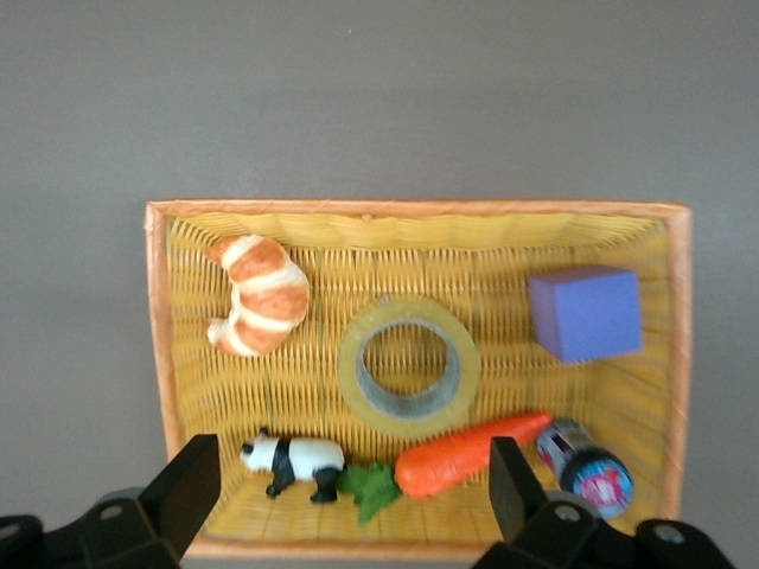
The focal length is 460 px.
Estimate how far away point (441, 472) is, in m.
0.386
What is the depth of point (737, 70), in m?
0.375
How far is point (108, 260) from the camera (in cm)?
39.9
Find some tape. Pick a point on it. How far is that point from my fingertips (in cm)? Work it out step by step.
Where the fingertips would meet: pixel (354, 463), depth ~ 16.4 cm
Tape: pixel (422, 414), depth ~ 37.5 cm
Ahead = object depth - fingertip depth = 37.5 - 16.4 = 21.1 cm
Right of the fingertips ~ 4.2 cm
Down from the fingertips ~ 4.0 cm
Distance = sqrt(ahead**2 + right**2 + down**2) = sqrt(21.1**2 + 4.2**2 + 4.0**2) = 21.9 cm
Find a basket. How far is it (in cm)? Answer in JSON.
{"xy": [465, 255], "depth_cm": 39.4}
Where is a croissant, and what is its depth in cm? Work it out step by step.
Position in the image: (269, 287)
Edges: (257, 236), (257, 355)
Apparent size = 355 - 236 = 119 px
True size ~ 9.4 cm
Depth = focal length * true size / apparent size = 460 * 9.4 / 119 = 36.3 cm
